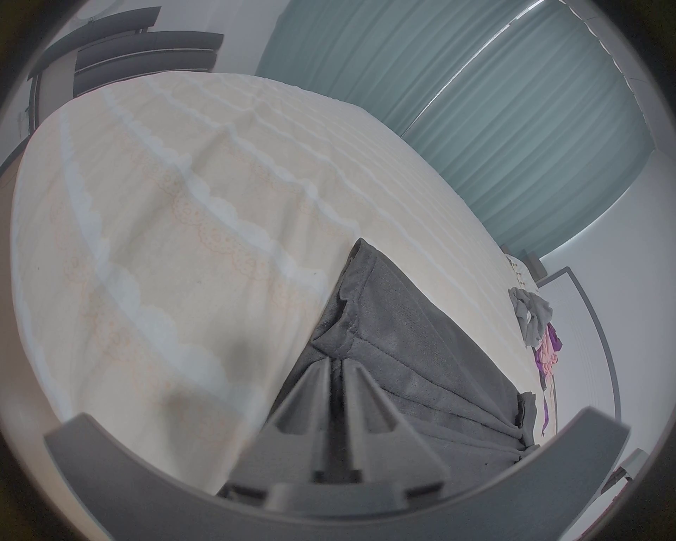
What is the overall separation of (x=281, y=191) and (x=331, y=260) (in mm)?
76

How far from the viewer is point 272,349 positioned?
8.7 centimetres

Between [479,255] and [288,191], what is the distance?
546mm

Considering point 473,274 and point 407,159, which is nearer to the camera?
point 473,274

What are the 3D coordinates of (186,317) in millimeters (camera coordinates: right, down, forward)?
(-73, 22, 71)

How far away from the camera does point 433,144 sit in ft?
3.833

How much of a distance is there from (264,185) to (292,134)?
146 millimetres

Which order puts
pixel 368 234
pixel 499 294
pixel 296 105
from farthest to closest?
pixel 499 294
pixel 296 105
pixel 368 234

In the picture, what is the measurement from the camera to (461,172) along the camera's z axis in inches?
47.01

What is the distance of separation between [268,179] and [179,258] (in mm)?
102

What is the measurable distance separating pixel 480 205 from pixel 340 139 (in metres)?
1.591

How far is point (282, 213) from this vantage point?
136 millimetres

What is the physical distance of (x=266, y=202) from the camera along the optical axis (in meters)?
0.133

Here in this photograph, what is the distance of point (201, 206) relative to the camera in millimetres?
101

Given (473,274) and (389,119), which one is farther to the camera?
(389,119)

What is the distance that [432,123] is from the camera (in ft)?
3.524

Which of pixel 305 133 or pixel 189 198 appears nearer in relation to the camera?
pixel 189 198

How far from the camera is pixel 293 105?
0.306 metres

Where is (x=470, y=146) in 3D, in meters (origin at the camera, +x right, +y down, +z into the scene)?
(1.027, -0.967, 1.052)

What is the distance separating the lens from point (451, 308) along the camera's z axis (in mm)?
208

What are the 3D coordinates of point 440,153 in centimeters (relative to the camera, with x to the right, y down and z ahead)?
(81.5, -93.8, 118.4)

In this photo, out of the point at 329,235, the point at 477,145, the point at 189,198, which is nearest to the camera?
the point at 189,198

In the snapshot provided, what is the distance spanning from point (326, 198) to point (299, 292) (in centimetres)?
10.9
